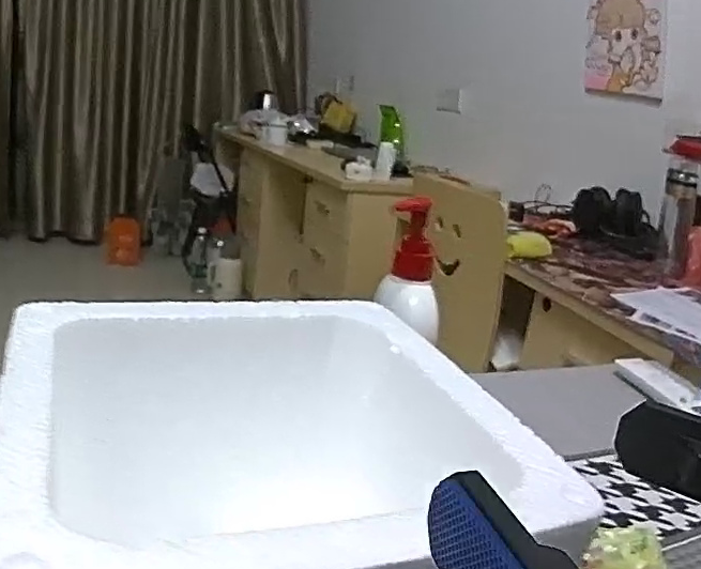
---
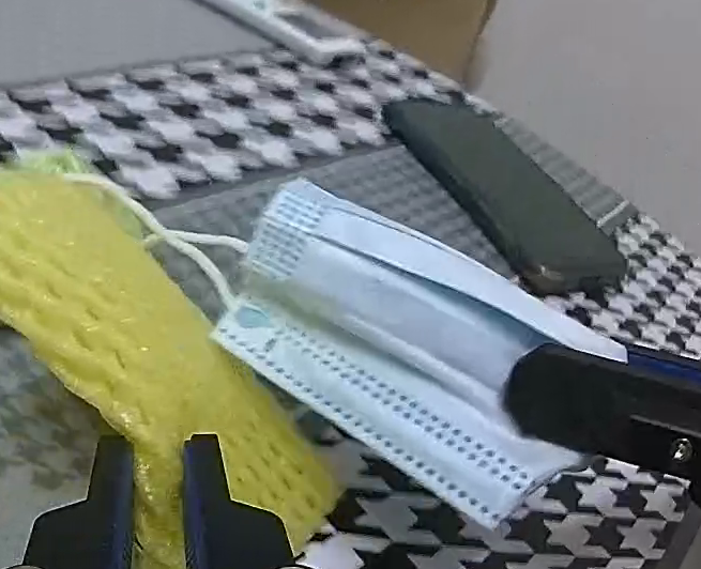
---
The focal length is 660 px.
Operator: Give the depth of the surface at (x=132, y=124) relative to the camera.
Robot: Around 1 ft
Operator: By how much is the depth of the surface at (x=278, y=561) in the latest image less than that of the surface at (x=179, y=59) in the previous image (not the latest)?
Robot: 12 ft
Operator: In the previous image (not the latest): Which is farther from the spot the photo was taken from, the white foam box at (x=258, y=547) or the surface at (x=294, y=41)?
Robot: The surface at (x=294, y=41)
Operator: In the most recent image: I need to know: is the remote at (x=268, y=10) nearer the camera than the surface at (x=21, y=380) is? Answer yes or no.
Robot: No
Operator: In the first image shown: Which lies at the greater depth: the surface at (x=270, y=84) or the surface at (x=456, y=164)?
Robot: The surface at (x=270, y=84)
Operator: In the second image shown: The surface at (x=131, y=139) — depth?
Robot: Around 1 ft
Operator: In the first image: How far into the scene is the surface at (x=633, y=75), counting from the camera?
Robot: Around 5 ft
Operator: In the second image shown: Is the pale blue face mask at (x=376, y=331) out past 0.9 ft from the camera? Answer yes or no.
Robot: No
